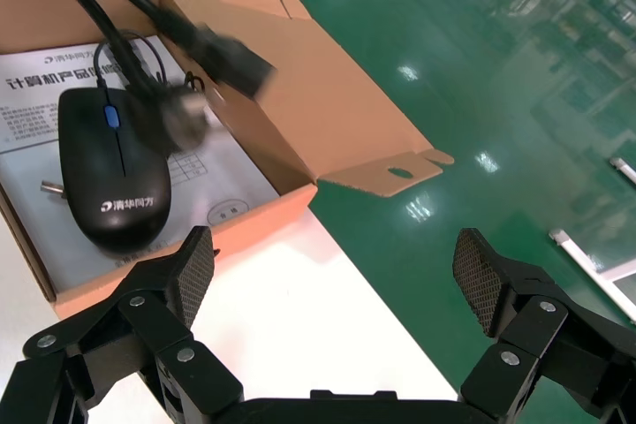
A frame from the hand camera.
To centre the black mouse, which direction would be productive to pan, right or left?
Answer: left
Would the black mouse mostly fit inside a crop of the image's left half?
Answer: yes
